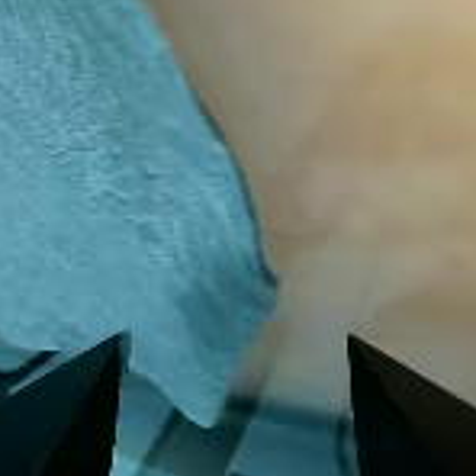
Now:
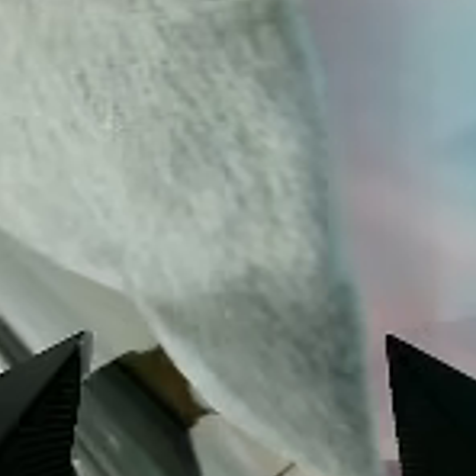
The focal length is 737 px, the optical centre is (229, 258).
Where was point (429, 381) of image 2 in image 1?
on the gripper
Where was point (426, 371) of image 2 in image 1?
on the gripper
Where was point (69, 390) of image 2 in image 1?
on the gripper
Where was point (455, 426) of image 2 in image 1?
on the gripper
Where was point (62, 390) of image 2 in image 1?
on the gripper
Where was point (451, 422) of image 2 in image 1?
on the gripper
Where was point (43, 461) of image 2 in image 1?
on the gripper
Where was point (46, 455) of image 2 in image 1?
on the gripper
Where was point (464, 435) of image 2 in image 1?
on the gripper
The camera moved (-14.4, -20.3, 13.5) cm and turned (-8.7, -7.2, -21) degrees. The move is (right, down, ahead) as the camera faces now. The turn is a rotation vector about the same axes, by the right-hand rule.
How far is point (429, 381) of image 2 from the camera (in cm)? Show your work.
Match in image 1: it moves with the camera, so can't triangulate
Estimated depth ≈ 14.2 cm
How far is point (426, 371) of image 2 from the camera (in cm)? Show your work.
Match in image 1: it moves with the camera, so can't triangulate
Estimated depth ≈ 14.6 cm
